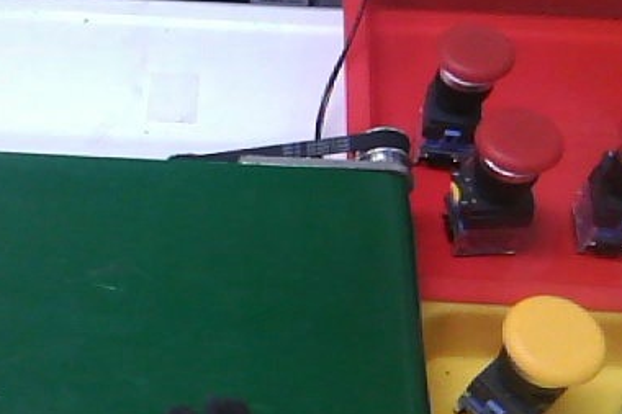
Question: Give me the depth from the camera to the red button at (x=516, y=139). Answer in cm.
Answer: 36.2

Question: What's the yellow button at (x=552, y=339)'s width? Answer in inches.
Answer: 1.4

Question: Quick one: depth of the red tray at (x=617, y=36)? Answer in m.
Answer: 0.506

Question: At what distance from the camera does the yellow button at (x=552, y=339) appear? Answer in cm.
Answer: 30.8

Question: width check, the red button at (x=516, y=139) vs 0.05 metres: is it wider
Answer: no

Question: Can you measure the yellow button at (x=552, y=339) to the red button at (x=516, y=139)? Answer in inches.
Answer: 3.9

